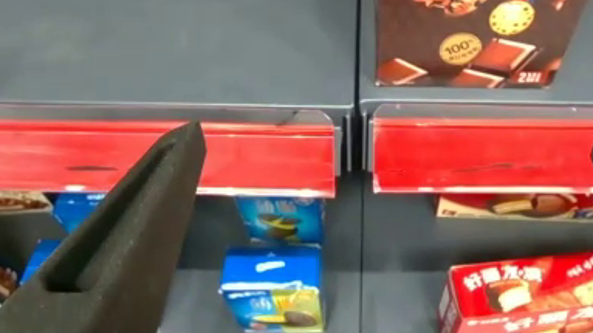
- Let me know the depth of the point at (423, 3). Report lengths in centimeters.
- about 21.3cm
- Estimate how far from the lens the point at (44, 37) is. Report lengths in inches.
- about 12.0in
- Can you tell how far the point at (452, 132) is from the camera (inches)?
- about 9.6in
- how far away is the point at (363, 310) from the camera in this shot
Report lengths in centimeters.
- about 58.7cm
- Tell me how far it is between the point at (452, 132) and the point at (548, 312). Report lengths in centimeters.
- about 31.6cm
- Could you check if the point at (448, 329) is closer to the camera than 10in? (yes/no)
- no
